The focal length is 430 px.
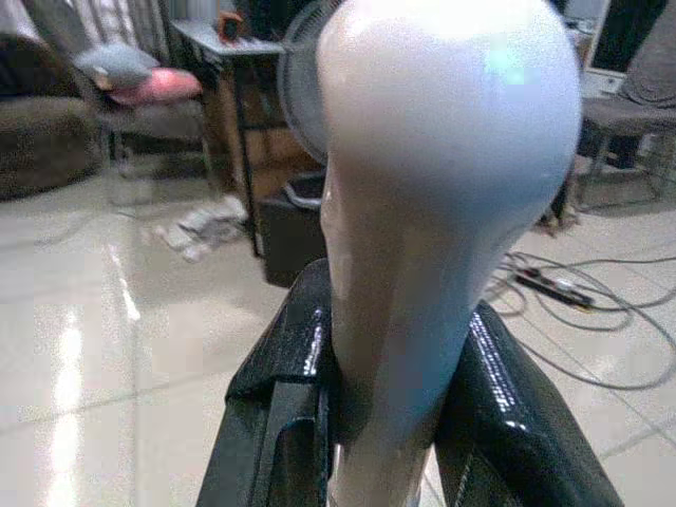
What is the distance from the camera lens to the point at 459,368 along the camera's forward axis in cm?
6.6

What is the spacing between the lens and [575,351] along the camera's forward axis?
109.7 centimetres

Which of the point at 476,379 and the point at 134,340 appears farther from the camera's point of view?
the point at 134,340

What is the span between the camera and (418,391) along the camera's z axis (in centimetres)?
6.2

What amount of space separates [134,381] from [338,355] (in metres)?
1.073

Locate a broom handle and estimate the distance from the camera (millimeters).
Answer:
[424,190], 57 millimeters

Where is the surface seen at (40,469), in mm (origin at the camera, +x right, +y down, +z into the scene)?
(-576, 409, 820)

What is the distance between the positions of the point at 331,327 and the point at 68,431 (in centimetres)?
105.3

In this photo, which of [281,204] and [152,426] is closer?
[152,426]

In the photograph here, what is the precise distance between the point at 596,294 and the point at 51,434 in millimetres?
1450

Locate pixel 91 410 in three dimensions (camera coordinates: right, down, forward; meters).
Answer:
(-0.539, 0.333, 0.921)

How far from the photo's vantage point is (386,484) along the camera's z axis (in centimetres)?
8.2

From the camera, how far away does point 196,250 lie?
143.9cm

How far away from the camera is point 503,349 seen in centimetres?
6.8

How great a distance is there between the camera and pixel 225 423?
65 mm

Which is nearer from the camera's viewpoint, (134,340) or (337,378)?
(337,378)

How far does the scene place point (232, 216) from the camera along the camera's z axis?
148.5 cm
